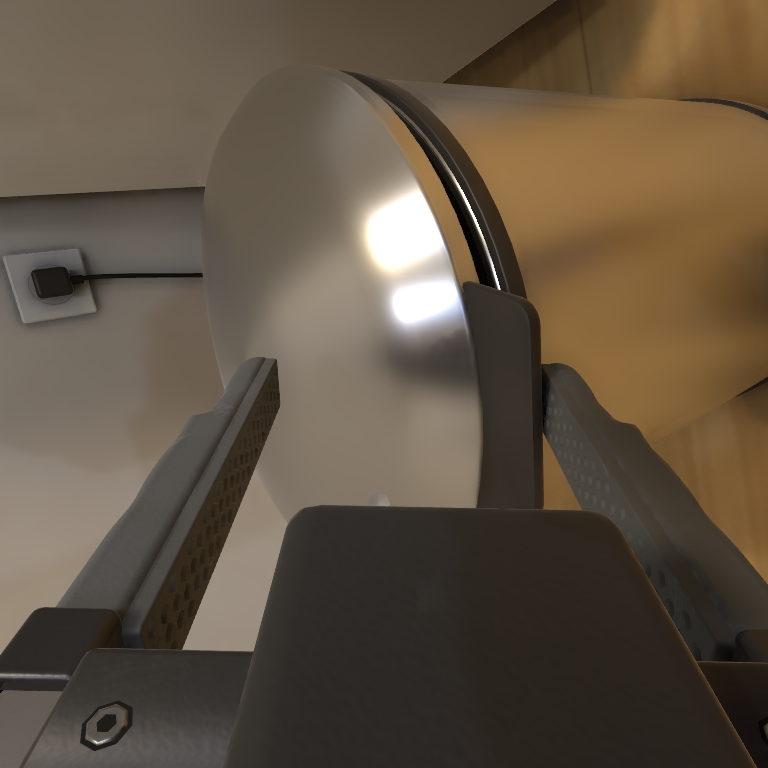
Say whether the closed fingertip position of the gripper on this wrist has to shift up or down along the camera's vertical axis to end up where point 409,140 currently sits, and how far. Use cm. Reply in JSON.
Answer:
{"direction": "up", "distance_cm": 7.8}

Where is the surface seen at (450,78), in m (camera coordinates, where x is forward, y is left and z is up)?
(0.607, -0.076, 0.350)

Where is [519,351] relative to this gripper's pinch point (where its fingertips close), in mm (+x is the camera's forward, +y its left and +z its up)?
(-21, -30, 9)

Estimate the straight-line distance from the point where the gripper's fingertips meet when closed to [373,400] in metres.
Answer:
0.017

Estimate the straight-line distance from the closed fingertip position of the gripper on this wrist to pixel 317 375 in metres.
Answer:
0.043

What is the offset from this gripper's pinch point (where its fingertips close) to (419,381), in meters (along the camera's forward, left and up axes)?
(-0.001, -0.004, 0.001)

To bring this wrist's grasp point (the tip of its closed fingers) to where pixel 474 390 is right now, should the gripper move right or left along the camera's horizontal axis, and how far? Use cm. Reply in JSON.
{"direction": "right", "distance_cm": 2.1}

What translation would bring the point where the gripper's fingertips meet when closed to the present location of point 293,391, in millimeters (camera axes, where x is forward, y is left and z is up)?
(42, 43, -3)

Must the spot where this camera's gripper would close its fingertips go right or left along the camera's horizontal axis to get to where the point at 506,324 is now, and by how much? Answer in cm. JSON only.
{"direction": "right", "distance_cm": 2.7}

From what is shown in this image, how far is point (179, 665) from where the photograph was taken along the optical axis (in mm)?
59

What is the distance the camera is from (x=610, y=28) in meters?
0.454

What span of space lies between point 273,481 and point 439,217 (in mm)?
165

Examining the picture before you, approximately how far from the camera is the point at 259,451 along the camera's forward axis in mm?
141

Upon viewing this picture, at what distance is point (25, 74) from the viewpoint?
387 mm

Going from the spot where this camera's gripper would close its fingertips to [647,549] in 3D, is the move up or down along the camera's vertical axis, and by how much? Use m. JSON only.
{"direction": "down", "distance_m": 0.029}

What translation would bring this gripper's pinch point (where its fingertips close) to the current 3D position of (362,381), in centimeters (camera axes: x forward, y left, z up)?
(1.3, 1.5, 0.1)

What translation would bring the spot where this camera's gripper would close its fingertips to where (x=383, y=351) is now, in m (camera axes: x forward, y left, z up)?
(0.003, 0.007, 0.011)

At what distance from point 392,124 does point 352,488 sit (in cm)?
13.0

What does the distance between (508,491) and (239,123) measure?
18.5cm

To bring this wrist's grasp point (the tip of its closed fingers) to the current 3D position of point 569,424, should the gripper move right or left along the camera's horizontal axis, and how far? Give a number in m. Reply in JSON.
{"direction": "right", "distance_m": 0.040}
